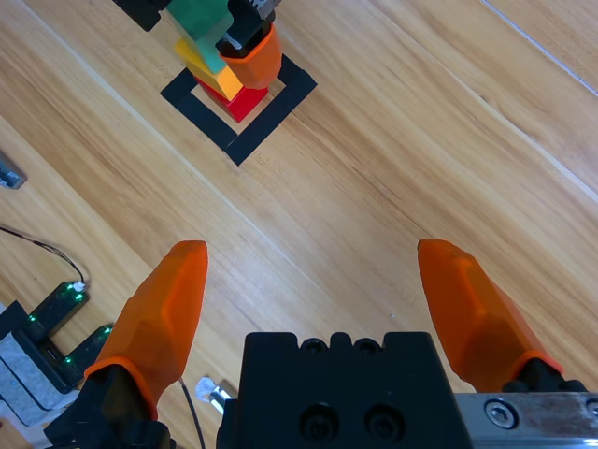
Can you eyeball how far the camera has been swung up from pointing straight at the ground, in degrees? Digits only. 6
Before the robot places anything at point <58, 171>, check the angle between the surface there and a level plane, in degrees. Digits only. 0
